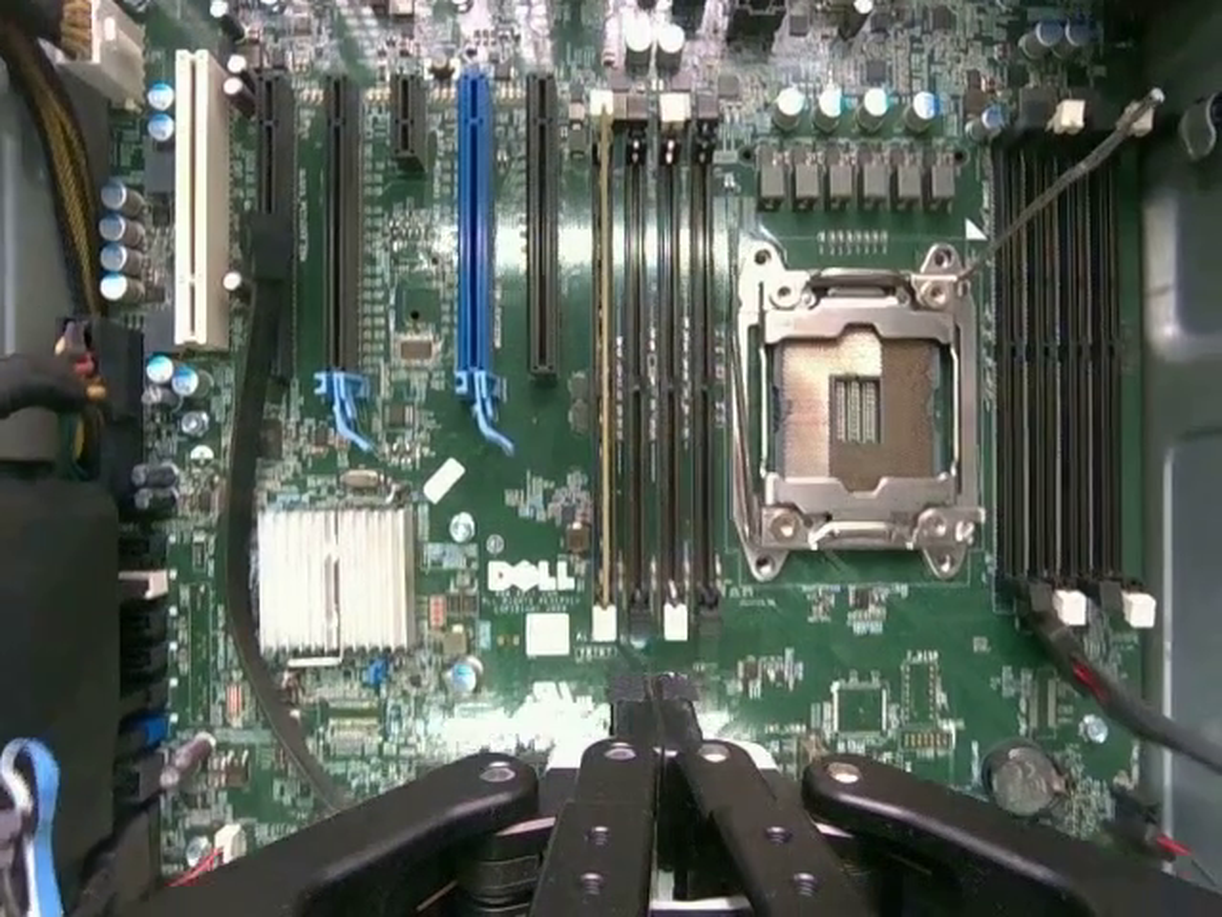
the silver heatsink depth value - 0.224m
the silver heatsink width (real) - 0.046m
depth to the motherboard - 0.229m
